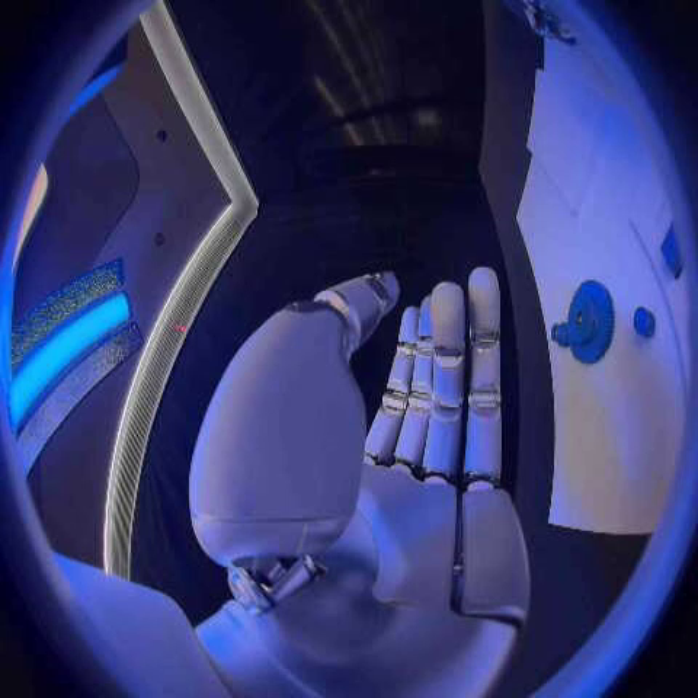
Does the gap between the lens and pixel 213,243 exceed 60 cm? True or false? True
